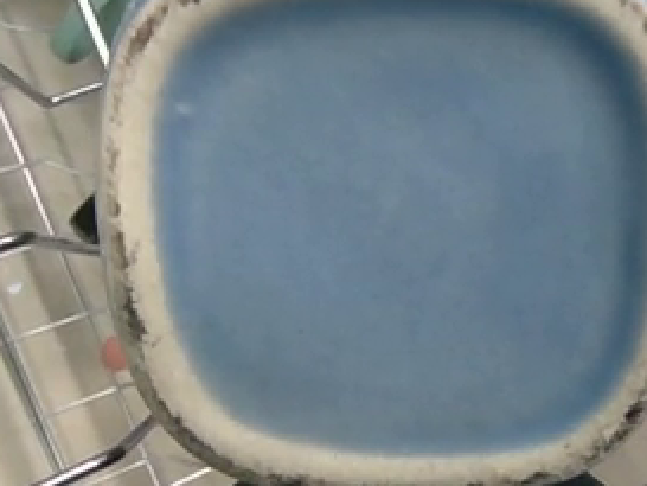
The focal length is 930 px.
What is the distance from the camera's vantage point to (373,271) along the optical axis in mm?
80

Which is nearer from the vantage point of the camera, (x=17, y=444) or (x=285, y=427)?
(x=285, y=427)

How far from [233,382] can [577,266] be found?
0.103 ft

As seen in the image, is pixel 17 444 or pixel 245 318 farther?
pixel 17 444

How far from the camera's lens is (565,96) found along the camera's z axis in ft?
0.246

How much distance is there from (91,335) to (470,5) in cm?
44.7

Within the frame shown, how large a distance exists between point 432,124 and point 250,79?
15 mm

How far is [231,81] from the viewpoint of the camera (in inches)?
3.04

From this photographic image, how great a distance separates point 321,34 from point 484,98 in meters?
0.014

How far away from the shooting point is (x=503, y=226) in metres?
0.078

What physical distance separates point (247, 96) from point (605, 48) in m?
0.029

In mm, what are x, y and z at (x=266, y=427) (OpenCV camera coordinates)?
(-5, 16, 83)

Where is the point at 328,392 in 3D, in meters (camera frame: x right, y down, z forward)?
(0.001, 0.013, 0.082)

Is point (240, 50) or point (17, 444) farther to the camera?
point (17, 444)

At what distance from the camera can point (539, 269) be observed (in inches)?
3.10

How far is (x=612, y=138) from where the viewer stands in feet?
0.247

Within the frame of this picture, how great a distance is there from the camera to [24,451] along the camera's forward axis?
0.483 m

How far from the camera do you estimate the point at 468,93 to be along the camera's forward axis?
7.6 centimetres

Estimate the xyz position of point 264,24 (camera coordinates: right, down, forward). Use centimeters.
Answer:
(-0.5, -1.7, 7.6)

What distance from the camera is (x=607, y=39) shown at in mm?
73
